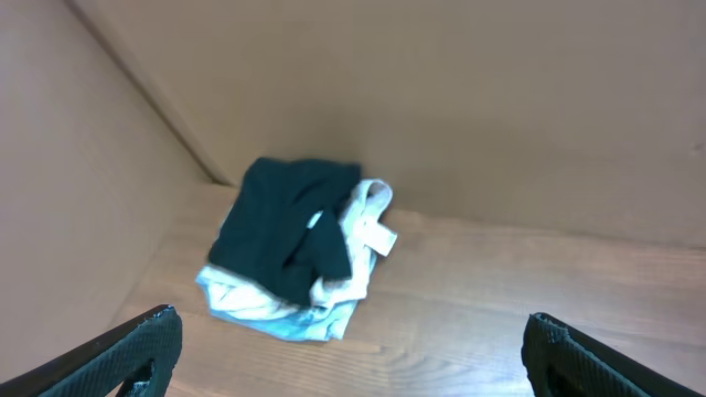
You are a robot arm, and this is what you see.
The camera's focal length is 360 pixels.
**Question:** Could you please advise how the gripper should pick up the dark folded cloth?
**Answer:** Pinch its folded layers gently but firmly and lift slowly so that it stays folded.

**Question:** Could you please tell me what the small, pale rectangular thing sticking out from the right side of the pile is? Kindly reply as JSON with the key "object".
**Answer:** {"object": "tag"}

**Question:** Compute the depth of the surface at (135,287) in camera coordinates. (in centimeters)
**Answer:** 65.6 cm.

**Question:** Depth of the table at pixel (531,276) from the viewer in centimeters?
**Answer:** 57.6 cm.

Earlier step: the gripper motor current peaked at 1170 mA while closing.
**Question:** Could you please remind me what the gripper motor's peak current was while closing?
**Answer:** 1170 mA

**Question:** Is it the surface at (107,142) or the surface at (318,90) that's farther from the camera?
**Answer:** The surface at (107,142).

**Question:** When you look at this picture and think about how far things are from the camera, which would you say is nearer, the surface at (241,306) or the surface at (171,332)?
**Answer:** The surface at (171,332).

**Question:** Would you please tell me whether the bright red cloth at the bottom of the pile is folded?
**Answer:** The bottom cloth is light blue, not red; it's folded.

